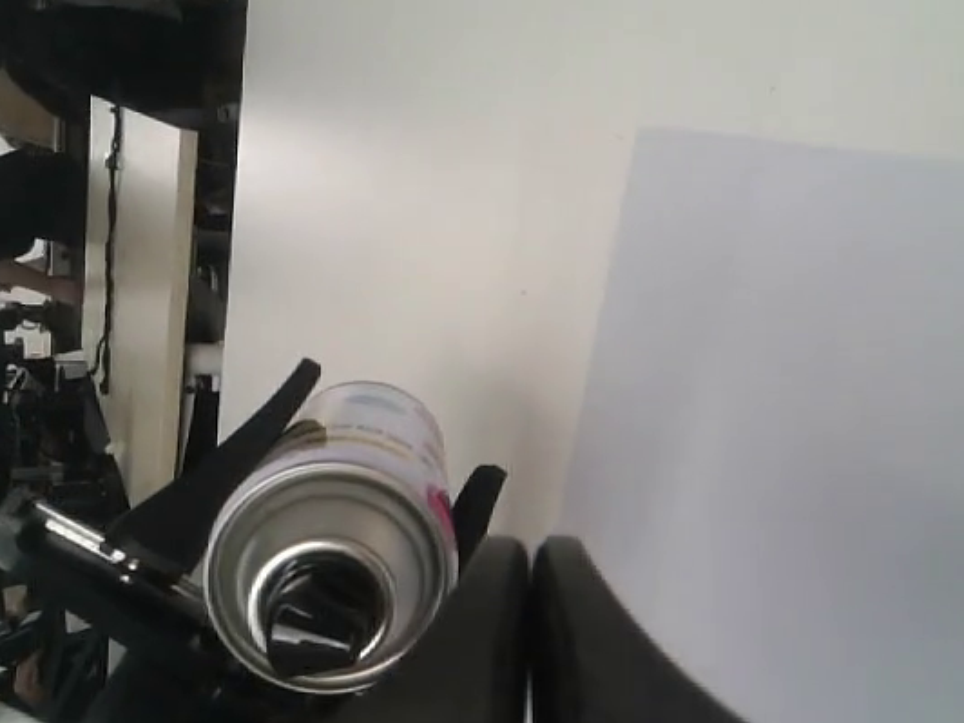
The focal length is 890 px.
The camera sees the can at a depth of 198mm.
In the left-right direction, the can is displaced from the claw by 42mm left.
